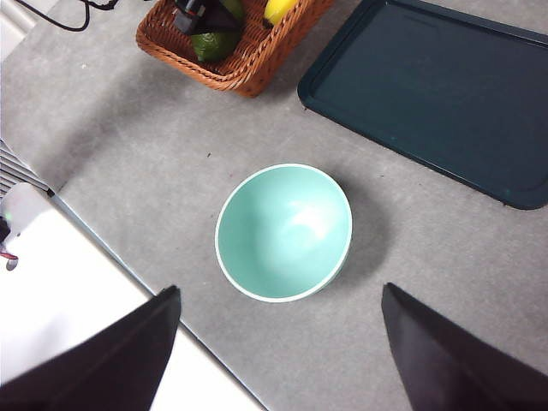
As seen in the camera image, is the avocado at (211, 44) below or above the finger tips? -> above
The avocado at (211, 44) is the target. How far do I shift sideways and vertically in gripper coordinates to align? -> 3.2 in to the left, 3.2 in up
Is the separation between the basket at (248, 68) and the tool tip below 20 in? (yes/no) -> yes
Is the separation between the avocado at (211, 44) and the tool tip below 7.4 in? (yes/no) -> no
